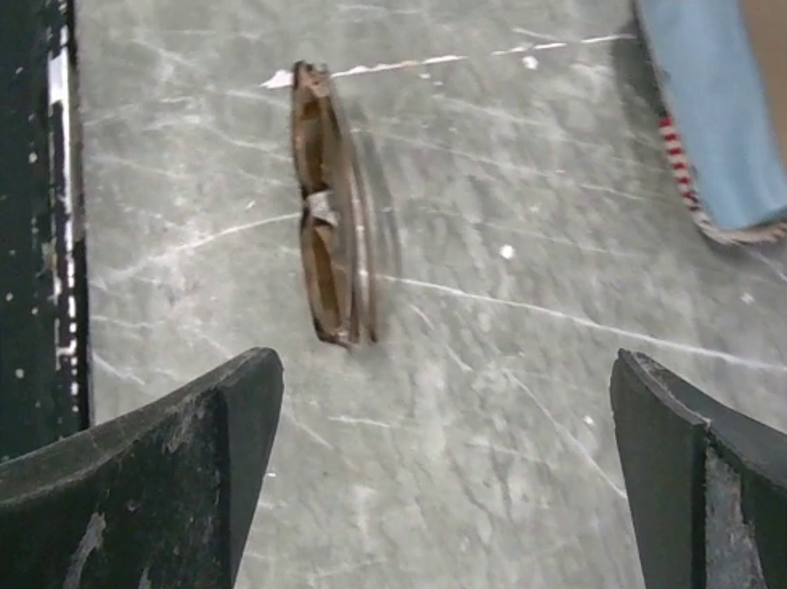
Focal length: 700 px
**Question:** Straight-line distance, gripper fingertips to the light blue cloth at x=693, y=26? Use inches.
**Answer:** The gap is 12.3 inches.

